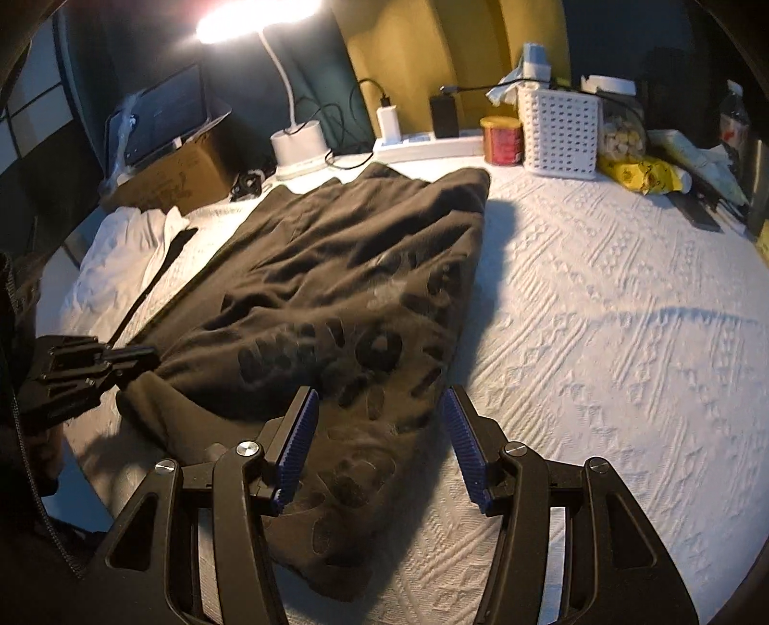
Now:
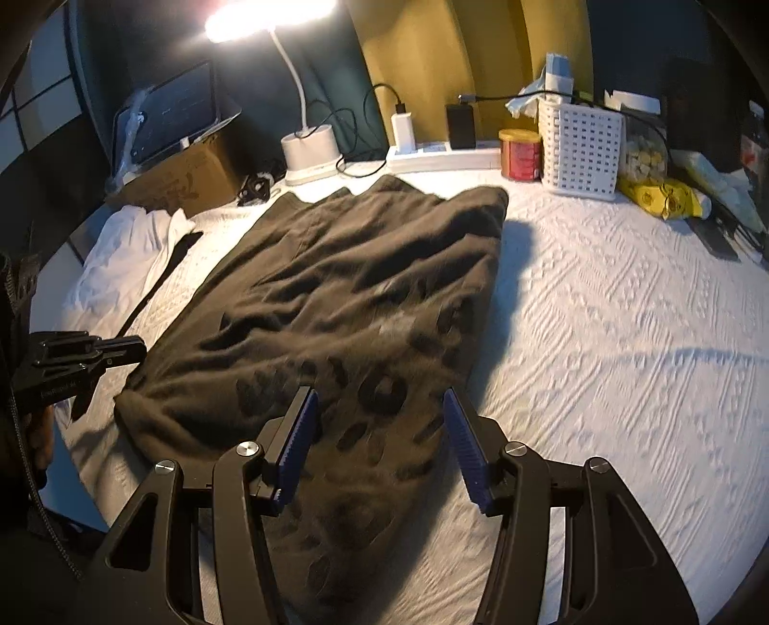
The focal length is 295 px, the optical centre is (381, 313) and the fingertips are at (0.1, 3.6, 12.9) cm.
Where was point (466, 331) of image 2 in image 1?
[455, 295]
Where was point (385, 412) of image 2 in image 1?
[382, 368]
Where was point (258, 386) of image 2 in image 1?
[259, 353]
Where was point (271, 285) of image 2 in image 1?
[269, 267]
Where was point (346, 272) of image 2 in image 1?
[340, 251]
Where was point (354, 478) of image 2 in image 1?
[356, 432]
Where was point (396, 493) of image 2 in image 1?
[397, 444]
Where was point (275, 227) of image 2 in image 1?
[268, 217]
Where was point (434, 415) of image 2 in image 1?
[429, 369]
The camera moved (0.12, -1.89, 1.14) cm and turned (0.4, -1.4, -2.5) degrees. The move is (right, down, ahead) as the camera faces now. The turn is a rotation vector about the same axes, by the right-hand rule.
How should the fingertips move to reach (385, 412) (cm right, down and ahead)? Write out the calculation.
In image 1: (382, 368)
Lens distortion: small
Corrected for the turn = (382, 368) rotated by (-0.4, 1.4, 2.5) degrees = (387, 370)
Disparity in y = 370 - 412 = -42 px
Pixels from centre = 370 - 313 = 57 px
Depth = (focal length × move down - pixels from centre × move ahead) / disparity = (295 × (-1.89) - 57 × 1.14) / (-42) = (-557.55 - 64.98) / (-42) = -622.53 / (-42) = 14.8 cm
Right of the camera ≈ 0.2 cm
Down from the camera ≈ 5.2 cm
From the fingertips = (right, down, depth) - fingertips = (0.2, 5.2, 14.8) - (0.1, 3.6, 12.9) = (0.1, 1.6, 1.9) cm
Between the fingers? no
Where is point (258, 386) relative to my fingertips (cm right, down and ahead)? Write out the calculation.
In image 1: (259, 353)
Lens distortion: too large to triangulate
Estimated depth ≈ 14.7 cm
Right of the camera ≈ -6.7 cm
Down from the camera ≈ 4.0 cm
From the fingertips = (right, down, depth) - fingertips = (-6.7, 4.0, 14.7) - (0.1, 3.6, 12.9) = (-6.8, 0.4, 1.8) cm
Between the fingers? no
